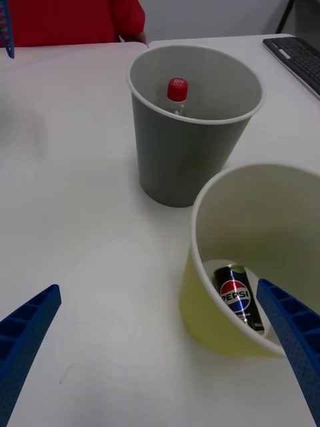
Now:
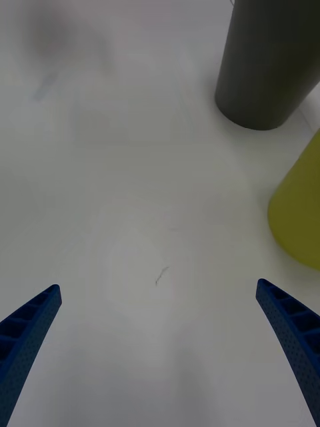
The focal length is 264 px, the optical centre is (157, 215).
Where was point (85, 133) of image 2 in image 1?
[9, 224]
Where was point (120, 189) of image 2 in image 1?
[36, 281]
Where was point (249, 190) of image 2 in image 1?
[162, 273]
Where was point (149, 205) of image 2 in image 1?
[63, 297]
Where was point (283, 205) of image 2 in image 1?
[182, 296]
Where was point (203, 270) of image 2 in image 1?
[108, 363]
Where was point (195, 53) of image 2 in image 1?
[125, 132]
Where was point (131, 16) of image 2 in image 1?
[69, 99]
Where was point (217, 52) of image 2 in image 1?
hidden
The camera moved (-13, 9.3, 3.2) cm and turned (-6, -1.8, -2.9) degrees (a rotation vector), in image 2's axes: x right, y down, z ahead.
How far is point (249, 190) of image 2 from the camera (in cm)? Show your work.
Same point in image 1: (162, 273)
Lens distortion: small
Without the rotation = (162, 273) rotated by (6, 1.8, 2.9) degrees = (168, 245)
Parallax in x = 168 − 249 = -81 px
Pixels from centre = 168 − 157 = 11 px
Depth = (focal length × move right − pixels from centre × move ahead) ÷ parallax = (264 × (-13) − 11 × 3.2) ÷ (-81) = (-3432 − 35.2) ÷ (-81) = -3467.2 ÷ (-81) = 42.8 cm
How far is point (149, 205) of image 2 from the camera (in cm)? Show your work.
Same point in image 1: (63, 297)
Lens distortion: small
Without the rotation = (63, 297) rotated by (6, 1.8, 2.9) degrees = (71, 262)
Parallax in x = 71 − 149 = -78 px
Pixels from centre = 71 − 157 = -86 px
Depth = (focal length × move right − pixels from centre × move ahead) ÷ parallax = (264 × (-13) − (-86) × 3.2) ÷ (-78) = (-3432 − (-275.2)) ÷ (-78) = -3156.8 ÷ (-78) = 40.5 cm
